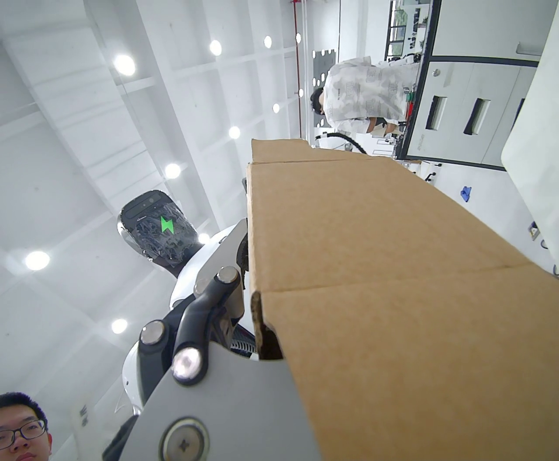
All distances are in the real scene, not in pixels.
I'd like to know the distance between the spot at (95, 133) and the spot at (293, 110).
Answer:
about 5.63 m
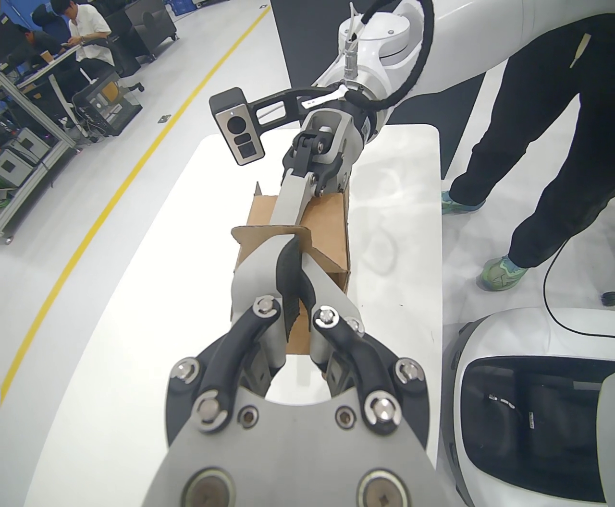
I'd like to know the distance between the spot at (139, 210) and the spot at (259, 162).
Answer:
about 1.49 m
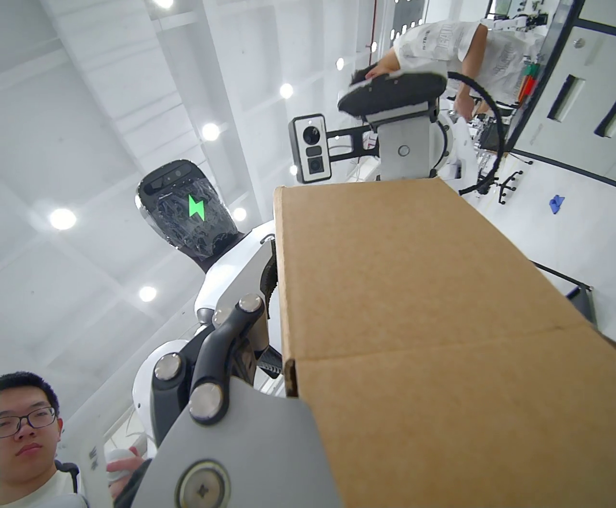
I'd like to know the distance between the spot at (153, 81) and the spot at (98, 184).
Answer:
about 1.79 m
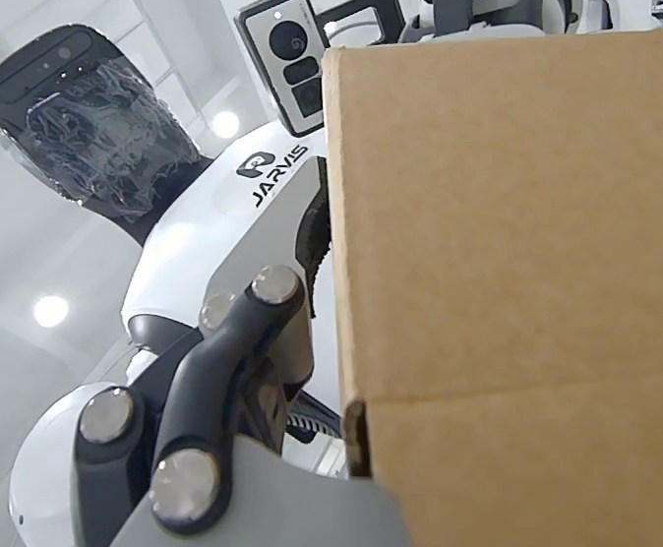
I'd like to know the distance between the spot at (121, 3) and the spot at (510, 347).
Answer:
about 4.87 m
